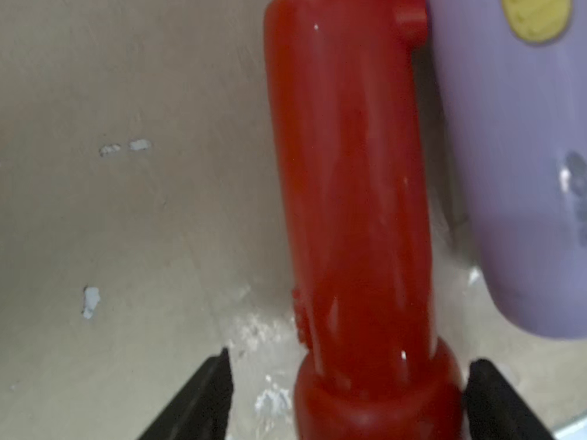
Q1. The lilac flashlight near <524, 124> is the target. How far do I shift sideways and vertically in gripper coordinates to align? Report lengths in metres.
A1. 0.04m to the right, 0.06m up.

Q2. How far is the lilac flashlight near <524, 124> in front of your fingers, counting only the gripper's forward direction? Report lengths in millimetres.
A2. 16mm.

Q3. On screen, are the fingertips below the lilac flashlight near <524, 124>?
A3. Yes.

